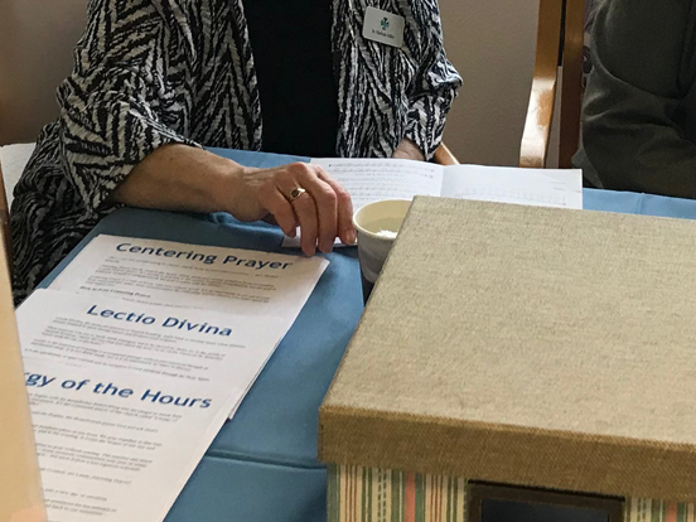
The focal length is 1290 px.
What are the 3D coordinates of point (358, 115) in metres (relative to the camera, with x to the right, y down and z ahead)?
(0.02, -0.22, 1.90)

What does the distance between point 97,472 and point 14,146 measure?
163cm

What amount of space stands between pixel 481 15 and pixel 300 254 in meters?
1.57

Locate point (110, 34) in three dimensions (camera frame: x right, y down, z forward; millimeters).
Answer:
(-301, -288, 1642)

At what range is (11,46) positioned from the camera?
214 centimetres

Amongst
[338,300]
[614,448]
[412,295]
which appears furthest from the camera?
[338,300]

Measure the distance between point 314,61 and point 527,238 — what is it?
97 centimetres

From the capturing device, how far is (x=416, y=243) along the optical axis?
0.97 meters

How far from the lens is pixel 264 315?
3.96 feet

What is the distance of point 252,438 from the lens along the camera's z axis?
1023 mm

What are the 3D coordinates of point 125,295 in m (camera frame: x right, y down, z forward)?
(-0.21, 0.03, 1.24)

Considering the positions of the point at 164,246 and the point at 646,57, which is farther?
the point at 646,57

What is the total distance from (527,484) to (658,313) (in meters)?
0.18

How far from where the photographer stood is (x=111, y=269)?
51.2 inches

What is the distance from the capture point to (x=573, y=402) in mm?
767

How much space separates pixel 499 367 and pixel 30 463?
283 millimetres

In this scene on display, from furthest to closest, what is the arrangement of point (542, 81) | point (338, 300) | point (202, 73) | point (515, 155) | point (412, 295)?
point (515, 155)
point (542, 81)
point (202, 73)
point (338, 300)
point (412, 295)

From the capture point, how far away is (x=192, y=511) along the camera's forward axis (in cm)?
93

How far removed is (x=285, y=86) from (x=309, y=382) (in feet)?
2.80

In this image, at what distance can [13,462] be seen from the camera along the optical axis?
0.72 metres

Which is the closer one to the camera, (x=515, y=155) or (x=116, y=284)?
(x=116, y=284)

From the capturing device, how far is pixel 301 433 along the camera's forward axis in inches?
40.4

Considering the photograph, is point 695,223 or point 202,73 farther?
point 202,73
